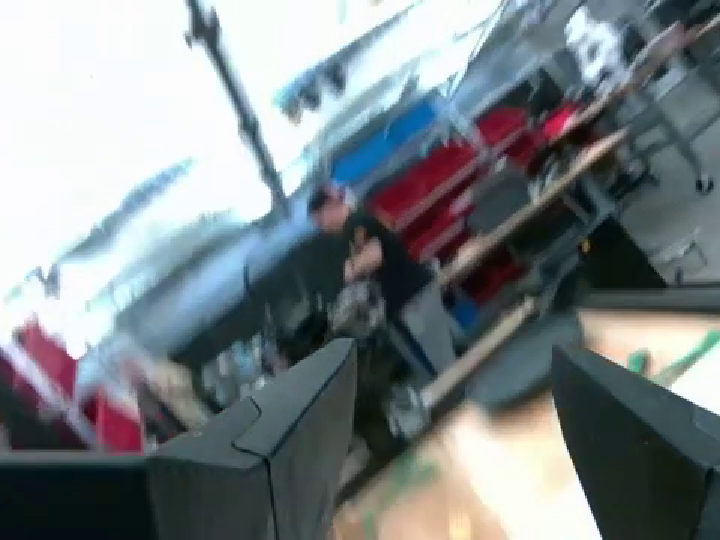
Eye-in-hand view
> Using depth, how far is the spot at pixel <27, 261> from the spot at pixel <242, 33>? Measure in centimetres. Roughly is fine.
233 cm.
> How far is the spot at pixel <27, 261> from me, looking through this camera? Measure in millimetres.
3876 mm.
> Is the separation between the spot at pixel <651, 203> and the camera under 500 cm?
Yes.
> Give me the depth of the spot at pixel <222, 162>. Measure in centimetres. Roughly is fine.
402 cm.
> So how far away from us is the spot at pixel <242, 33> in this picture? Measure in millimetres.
3610 mm.
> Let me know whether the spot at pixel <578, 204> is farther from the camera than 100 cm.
Yes.
